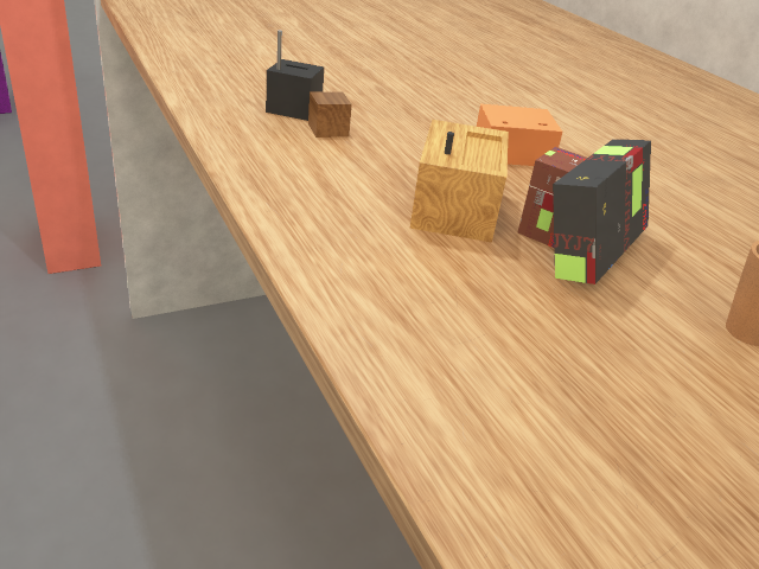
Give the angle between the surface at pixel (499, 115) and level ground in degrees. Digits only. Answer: 0
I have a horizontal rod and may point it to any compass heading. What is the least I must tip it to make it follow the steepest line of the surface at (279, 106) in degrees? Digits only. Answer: 90
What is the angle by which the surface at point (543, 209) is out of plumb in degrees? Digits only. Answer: 0
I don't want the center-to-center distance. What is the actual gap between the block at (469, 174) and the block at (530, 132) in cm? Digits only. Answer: 8.0
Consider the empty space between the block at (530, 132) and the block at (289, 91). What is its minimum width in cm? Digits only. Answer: 22.1
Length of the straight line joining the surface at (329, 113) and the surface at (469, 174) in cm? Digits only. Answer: 27.6
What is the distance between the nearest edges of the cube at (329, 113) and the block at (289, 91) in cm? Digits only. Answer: 1.0
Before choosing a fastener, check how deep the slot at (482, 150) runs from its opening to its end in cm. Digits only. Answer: 0.6
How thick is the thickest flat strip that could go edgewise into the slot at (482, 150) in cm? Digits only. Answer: 3.9
